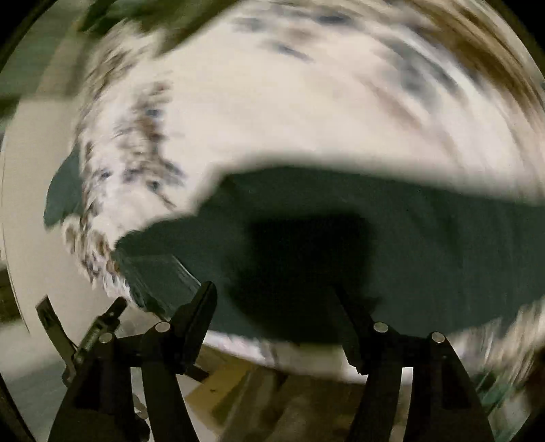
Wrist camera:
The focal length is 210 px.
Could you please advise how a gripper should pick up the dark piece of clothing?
Pinch a raised fold or an edge of the fabric gently, then lift slowly so that it doesn't slip or drag the cloth beneath it.
I want to know how far pixel (181, 182) is from the camera. Answer in centimetres.
10.3 cm
Length of the straight line joining pixel (264, 180) and pixel (337, 162), in centimetres?
3.1 cm
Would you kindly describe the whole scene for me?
A dark garment lies spread across a pale cloth with a floral pattern. Black gripper parts reach in from the bottom and the lower left, and a brownish surface shows between them. Much of the picture is blurred, especially toward the right.
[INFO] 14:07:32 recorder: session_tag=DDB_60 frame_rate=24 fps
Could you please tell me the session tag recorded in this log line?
It is DDB_60.
How far is pixel (181, 172) from where the picture was taken, in centimetres?
10.1 cm
